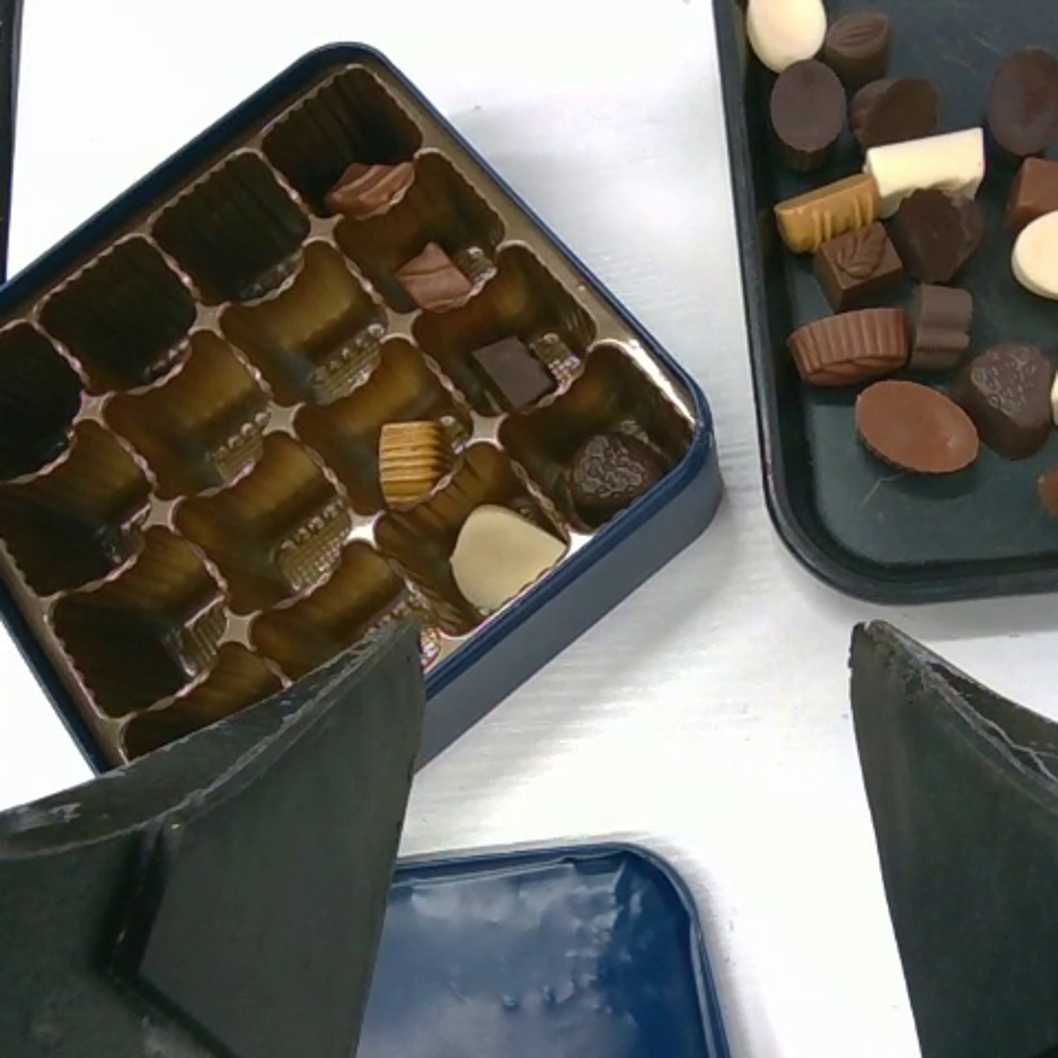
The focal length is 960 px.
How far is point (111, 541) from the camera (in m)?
0.316
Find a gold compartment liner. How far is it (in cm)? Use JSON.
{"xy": [230, 391], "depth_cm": 31.1}
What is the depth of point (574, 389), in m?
0.272
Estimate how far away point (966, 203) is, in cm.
29.7
